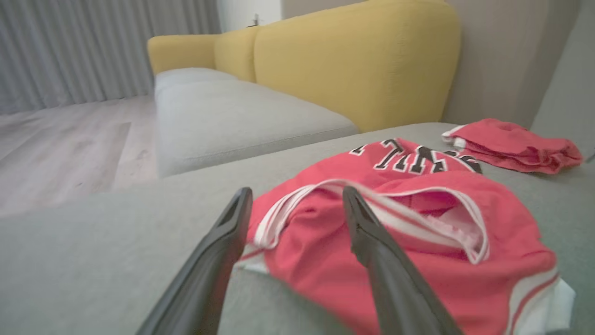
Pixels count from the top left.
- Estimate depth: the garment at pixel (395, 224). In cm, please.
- 13.8 cm
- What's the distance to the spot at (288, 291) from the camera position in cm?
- 16.7 cm
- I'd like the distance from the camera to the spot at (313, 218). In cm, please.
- 13.9 cm
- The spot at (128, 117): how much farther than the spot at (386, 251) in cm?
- 198.9 cm
